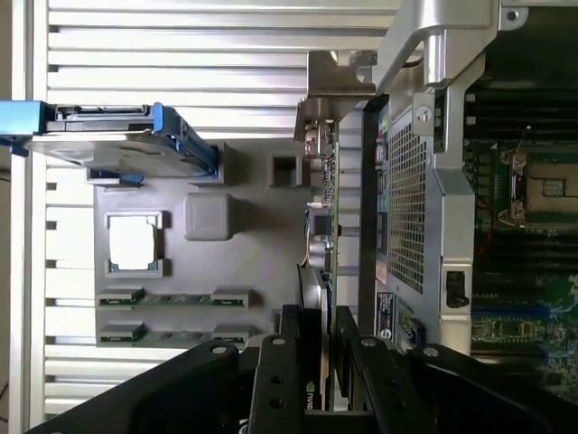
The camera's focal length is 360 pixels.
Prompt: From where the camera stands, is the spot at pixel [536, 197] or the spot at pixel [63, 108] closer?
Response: The spot at pixel [63, 108]

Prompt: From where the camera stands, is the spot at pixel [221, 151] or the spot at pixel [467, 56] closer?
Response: The spot at pixel [467, 56]

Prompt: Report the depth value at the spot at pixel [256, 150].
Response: Approx. 13.9 inches

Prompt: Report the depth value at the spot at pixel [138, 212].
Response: Approx. 13.7 inches

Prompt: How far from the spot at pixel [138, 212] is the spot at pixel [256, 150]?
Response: Approx. 5.2 inches

